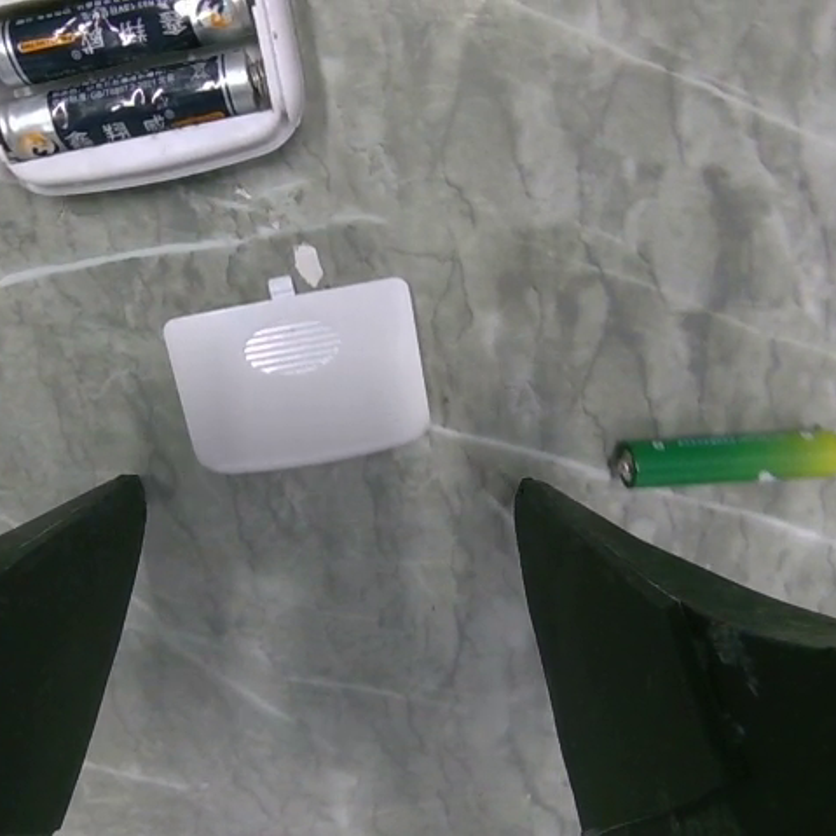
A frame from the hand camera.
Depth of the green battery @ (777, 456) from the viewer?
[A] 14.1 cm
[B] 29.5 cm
A
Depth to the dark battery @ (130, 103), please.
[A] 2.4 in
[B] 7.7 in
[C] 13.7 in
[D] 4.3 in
D
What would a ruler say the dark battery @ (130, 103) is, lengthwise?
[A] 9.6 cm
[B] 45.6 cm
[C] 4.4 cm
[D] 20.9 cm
C
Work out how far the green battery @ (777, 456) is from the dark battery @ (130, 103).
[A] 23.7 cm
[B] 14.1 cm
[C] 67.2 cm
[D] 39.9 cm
B
